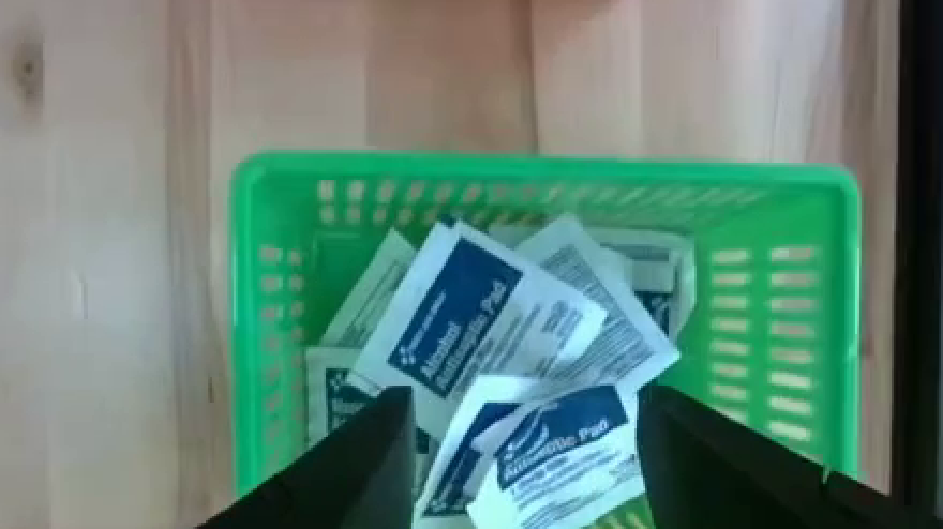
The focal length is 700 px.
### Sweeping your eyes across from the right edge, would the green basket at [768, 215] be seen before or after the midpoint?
Before.

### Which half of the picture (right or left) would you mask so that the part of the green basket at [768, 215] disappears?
Right.

